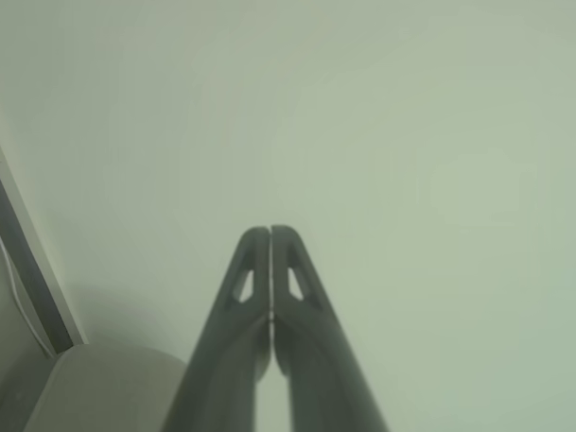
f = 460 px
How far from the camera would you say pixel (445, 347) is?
0.902 m
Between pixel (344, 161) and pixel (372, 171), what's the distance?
0.047 m
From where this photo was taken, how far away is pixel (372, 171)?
0.713 m
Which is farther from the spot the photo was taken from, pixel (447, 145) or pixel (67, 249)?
pixel (67, 249)
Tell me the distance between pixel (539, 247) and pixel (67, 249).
0.820 m
